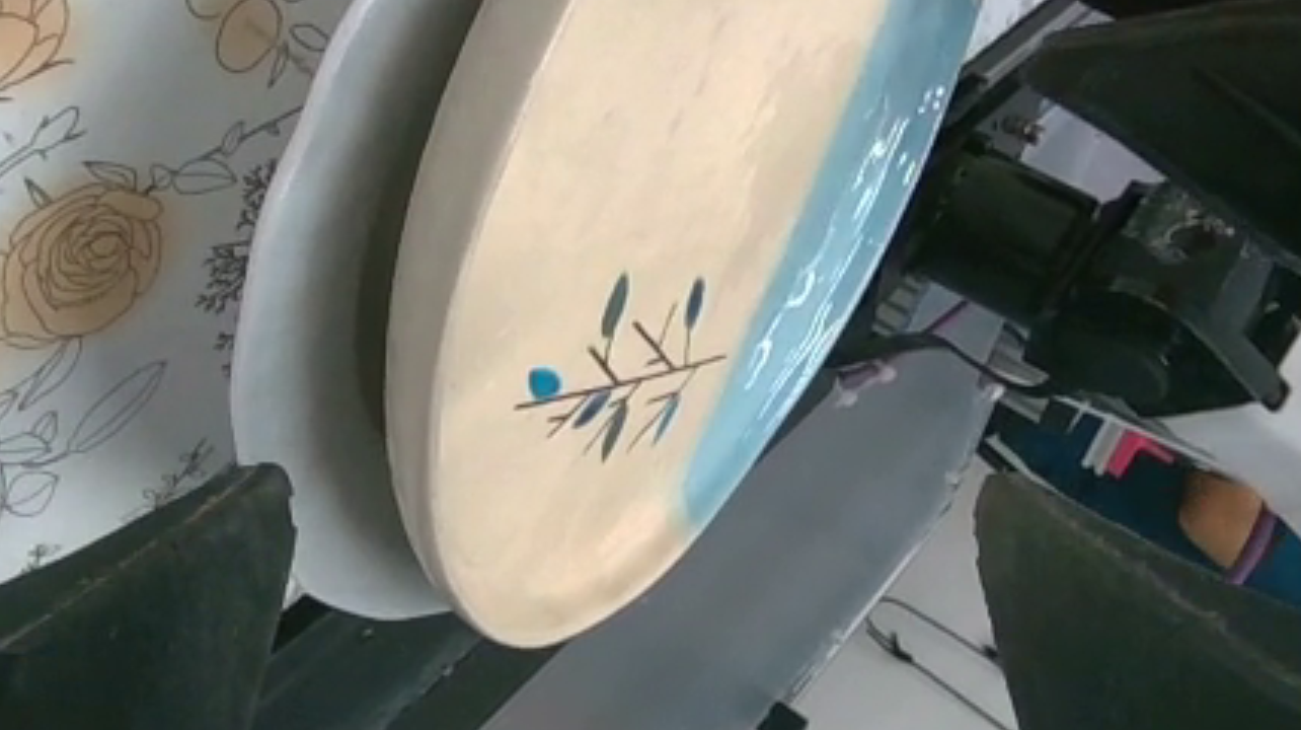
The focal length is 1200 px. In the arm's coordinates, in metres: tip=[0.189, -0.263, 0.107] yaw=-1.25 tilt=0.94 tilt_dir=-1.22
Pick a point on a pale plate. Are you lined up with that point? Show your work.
Pale plate: pixel (332, 220)
Spot straight below the gripper: (412, 361)
Gap right in the picture ≈ 0.006 m, ignoring height (the point only appears left of the landing spot because of the viewpoint)
Gap up in the picture ≈ 0.014 m
Picture right, in the arm's axes = (cos(yaw), sin(yaw)) = (cos(-1.25), sin(-1.25)) = (0.315, -0.949)
Picture up, in the arm's axes = (-sin(yaw), cos(yaw)) = (0.949, 0.315)
Move = gap right × picture right + gap up × picture up = 0.006 × (0.315, -0.949) + 0.014 × (0.949, 0.315) = (0.015, -0.001) m
Goal = tip + move = (0.189, -0.263) + (0.015, -0.001) = (0.204, -0.264) m
Length of the move = √(0.015² + (-0.001)²) = 0.015 m
Lined up (within 0.02 m)? 0.015 < 0.02, so yes
